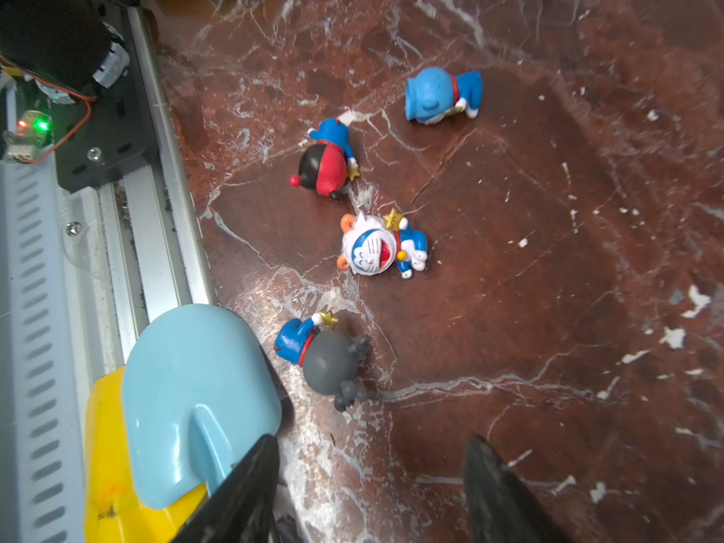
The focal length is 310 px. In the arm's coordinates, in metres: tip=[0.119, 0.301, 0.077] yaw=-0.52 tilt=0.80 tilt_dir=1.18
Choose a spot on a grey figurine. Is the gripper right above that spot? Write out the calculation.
Grey figurine: pixel (329, 358)
Spot straight below the gripper: (381, 420)
Gap right in the image: about -0.023 m
Gap up in the image: about 0.028 m
Image right, in the arm's axes = (cos(yaw), sin(yaw)) = (cos(-0.52), sin(-0.52)) = (0.868, -0.497)
Image up, in the arm's axes = (-sin(yaw), cos(yaw)) = (0.497, 0.868)
Move = gap right * image right + gap up * image up = -0.023 * (0.868, -0.497) + 0.028 * (0.497, 0.868) = (-0.006, 0.036) m
Goal = tip + move = (0.119, 0.301) + (-0.006, 0.036) = (0.113, 0.337) m
Distance to move = sqrt((-0.006)^2 + 0.036^2) = 0.036 m
Lined up (within 0.02 m)? 0.036 >= 0.02, so no
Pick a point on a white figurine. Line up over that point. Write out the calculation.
White figurine: pixel (374, 247)
Spot straight below the gripper: (381, 420)
Gap right in the image: about 0.000 m
Gap up in the image: about 0.080 m
Image right, in the arm's axes = (cos(yaw), sin(yaw)) = (cos(-0.52), sin(-0.52)) = (0.868, -0.497)
Image up, in the arm's axes = (-sin(yaw), cos(yaw)) = (0.497, 0.868)
Move = gap right * image right + gap up * image up = 0.000 * (0.868, -0.497) + 0.080 * (0.497, 0.868) = (0.040, 0.069) m
Goal = tip + move = (0.119, 0.301) + (0.040, 0.069) = (0.159, 0.370) m
Distance to move = sqrt(0.040^2 + 0.069^2) = 0.080 m
Lined up before moving (within 0.02 m)? 0.080 >= 0.02, so no
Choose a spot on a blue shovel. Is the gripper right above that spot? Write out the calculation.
Blue shovel: pixel (198, 399)
Spot straight below the gripper: (381, 420)
Gap right in the image: about -0.086 m
Gap up in the image: about 0.011 m
Image right, in the arm's axes = (cos(yaw), sin(yaw)) = (cos(-0.52), sin(-0.52)) = (0.868, -0.497)
Image up, in the arm's axes = (-sin(yaw), cos(yaw)) = (0.497, 0.868)
Move = gap right * image right + gap up * image up = -0.086 * (0.868, -0.497) + 0.011 * (0.497, 0.868) = (-0.069, 0.052) m
Goal = tip + move = (0.119, 0.301) + (-0.069, 0.052) = (0.050, 0.353) m
Distance to move = sqrt((-0.069)^2 + 0.052^2) = 0.086 m
Lined up (within 0.02 m)? 0.086 >= 0.02, so no
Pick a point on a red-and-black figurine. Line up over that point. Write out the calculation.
Red-and-black figurine: pixel (325, 162)
Spot straight below the gripper: (381, 420)
Gap right in the image: about -0.028 m
Gap up in the image: about 0.131 m
Image right, in the arm's axes = (cos(yaw), sin(yaw)) = (cos(-0.52), sin(-0.52)) = (0.868, -0.497)
Image up, in the arm's axes = (-sin(yaw), cos(yaw)) = (0.497, 0.868)
Move = gap right * image right + gap up * image up = -0.028 * (0.868, -0.497) + 0.131 * (0.497, 0.868) = (0.041, 0.128) m
Goal = tip + move = (0.119, 0.301) + (0.041, 0.128) = (0.160, 0.429) m
Distance to move = sqrt(0.041^2 + 0.128^2) = 0.134 m
Lined up before moving (within 0.02 m)? 0.134 >= 0.02, so no
